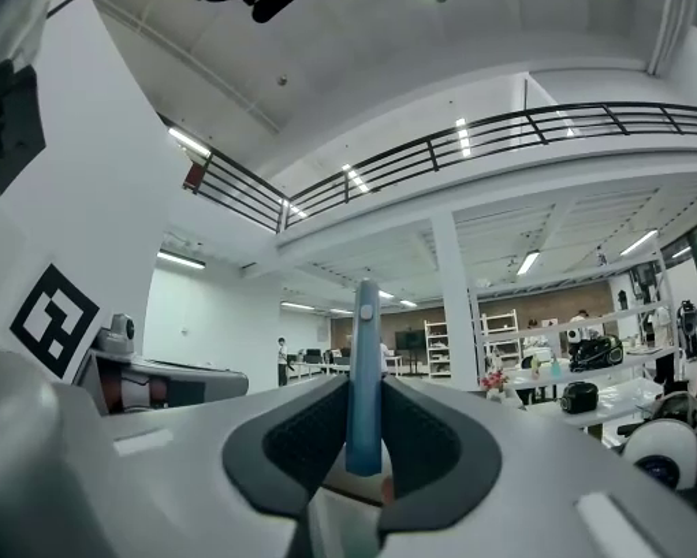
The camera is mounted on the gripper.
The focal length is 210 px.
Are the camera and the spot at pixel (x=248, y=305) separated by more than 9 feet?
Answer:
yes
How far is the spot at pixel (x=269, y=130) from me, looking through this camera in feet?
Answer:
13.2 feet
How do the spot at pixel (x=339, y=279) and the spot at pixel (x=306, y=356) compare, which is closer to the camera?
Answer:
the spot at pixel (x=339, y=279)
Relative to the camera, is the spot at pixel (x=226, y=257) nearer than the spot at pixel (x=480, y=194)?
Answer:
no
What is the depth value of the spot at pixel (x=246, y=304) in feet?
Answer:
12.6 feet
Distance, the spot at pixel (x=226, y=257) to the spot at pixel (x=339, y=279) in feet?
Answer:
7.3 feet
